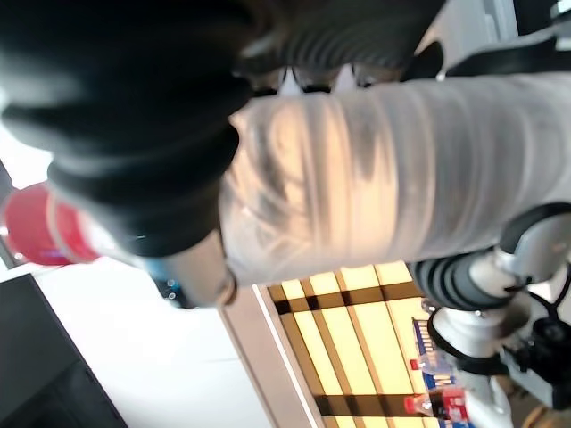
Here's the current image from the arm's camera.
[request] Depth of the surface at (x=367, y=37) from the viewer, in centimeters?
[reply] 6.8
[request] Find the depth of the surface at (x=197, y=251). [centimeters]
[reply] 9.0
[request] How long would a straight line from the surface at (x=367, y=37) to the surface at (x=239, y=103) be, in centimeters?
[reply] 3.5
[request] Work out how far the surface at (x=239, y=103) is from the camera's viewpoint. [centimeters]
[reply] 6.5
